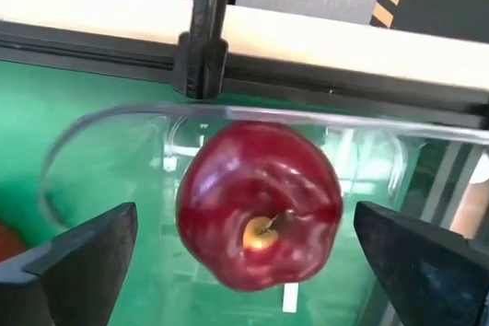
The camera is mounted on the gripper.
1. Edge to edge, how wide is the dark red apple? Report lengths in cm.
A grasp on the dark red apple requires a jaw opening of about 6.5cm.
2. how far away is the dark red apple from the camera in this shot
Report lengths in cm.
Looking through the camera, the dark red apple is about 11.3cm away.
